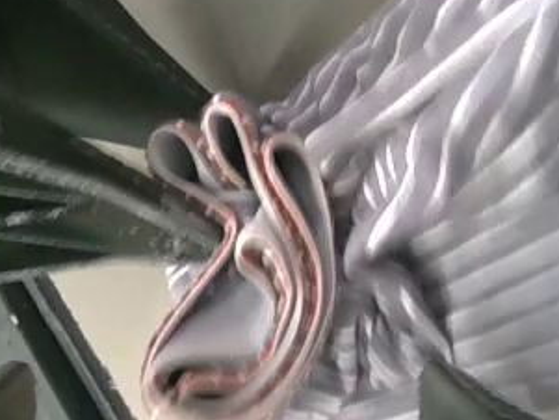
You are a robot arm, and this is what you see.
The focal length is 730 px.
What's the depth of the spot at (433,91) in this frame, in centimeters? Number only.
13.1
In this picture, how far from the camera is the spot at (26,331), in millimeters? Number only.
315
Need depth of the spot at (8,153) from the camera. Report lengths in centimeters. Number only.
14.3
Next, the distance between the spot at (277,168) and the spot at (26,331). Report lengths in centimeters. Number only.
20.3
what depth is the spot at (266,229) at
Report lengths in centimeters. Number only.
15.4
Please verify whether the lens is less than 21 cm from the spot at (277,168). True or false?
true
